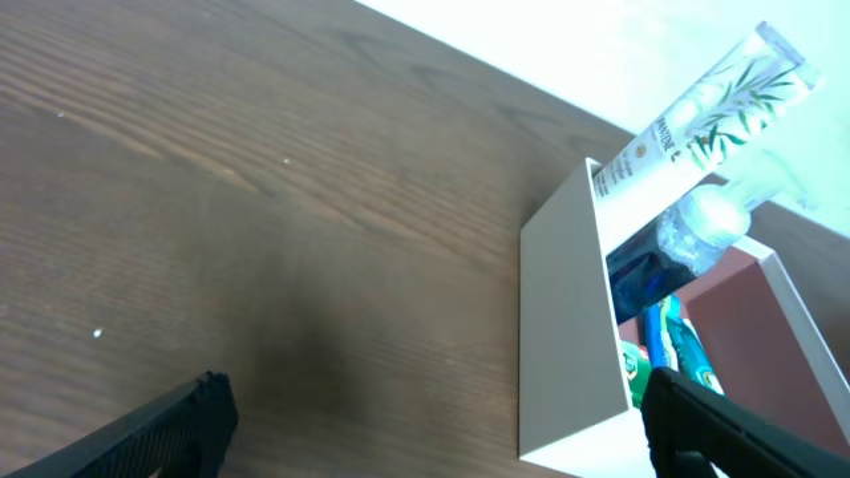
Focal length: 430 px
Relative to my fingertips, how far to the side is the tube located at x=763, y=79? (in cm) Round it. 17 centimeters right
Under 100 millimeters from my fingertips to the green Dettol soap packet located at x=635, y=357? no
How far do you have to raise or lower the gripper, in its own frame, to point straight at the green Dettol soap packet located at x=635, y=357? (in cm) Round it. 13 centimeters down
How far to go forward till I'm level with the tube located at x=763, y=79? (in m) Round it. about 0.16 meters
